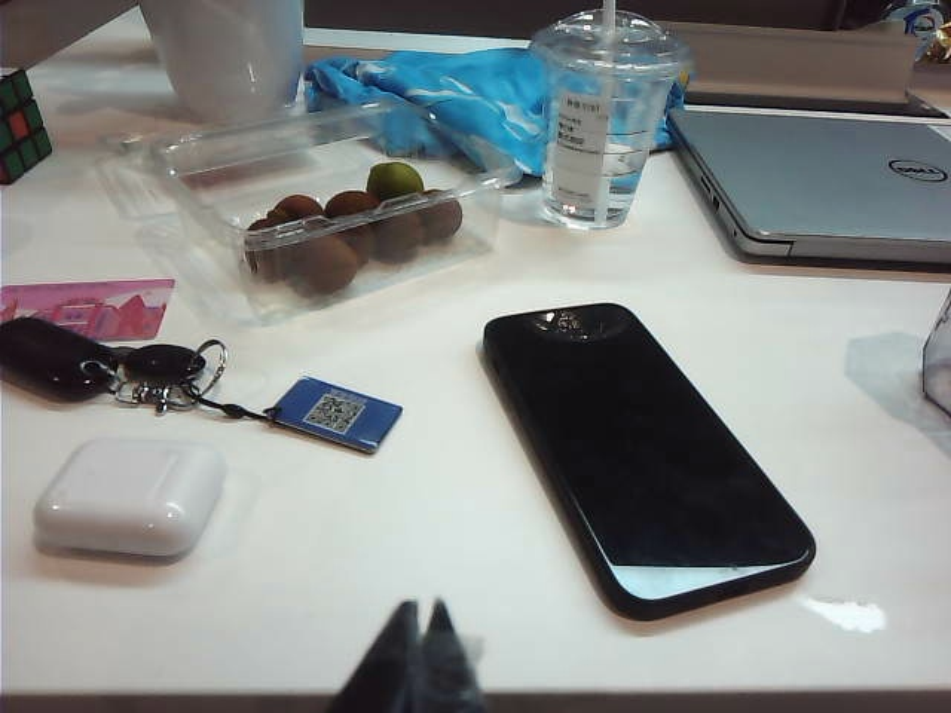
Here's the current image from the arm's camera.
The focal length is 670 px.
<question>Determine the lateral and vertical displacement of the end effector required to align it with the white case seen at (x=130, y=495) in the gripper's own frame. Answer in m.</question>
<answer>Aligning the claw with the white case seen at (x=130, y=495) in the gripper's own frame takes 0.110 meters left and 0.069 meters down.</answer>
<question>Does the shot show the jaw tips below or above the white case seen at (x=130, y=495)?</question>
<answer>In the shot, the jaw tips are below the white case seen at (x=130, y=495).</answer>
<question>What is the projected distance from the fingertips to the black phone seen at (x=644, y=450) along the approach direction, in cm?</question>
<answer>Counting only the direction the gripper points, the black phone seen at (x=644, y=450) is ahead of the jaw tips by 15.5 centimeters.</answer>
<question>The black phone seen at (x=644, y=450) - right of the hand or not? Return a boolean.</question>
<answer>true</answer>
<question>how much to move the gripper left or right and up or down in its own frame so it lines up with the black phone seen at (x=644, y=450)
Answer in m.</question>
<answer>Aligning the claw with the black phone seen at (x=644, y=450) in gripper coordinates takes 0.070 meters right and 0.084 meters down.</answer>
